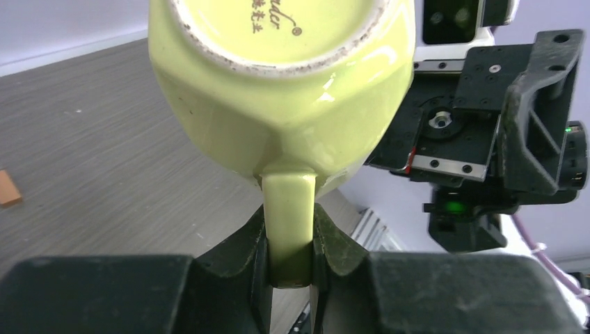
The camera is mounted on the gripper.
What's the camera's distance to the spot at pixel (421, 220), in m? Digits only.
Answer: 0.810
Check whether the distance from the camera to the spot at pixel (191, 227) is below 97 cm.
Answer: yes
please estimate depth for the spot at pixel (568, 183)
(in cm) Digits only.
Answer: 22.8
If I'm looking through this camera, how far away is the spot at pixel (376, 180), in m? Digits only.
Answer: 0.820
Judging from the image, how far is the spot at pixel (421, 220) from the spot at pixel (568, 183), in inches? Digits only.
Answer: 24.0
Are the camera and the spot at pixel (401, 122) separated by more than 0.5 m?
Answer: no
